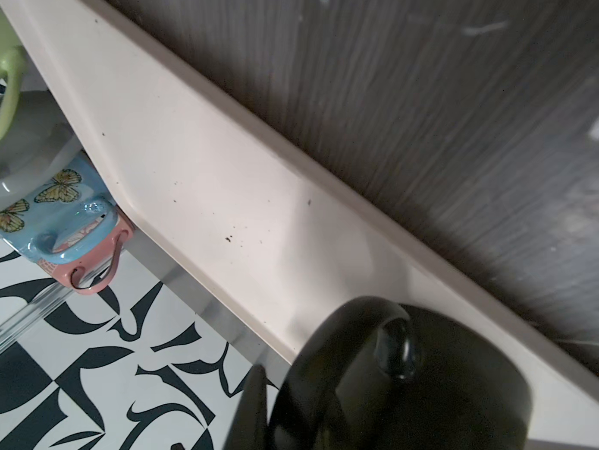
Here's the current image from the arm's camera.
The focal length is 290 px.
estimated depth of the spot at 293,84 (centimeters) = 9.9
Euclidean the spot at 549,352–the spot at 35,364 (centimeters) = 91.6
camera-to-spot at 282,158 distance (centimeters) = 10.4
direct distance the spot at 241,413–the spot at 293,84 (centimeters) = 9.6
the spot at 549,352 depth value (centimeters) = 8.7
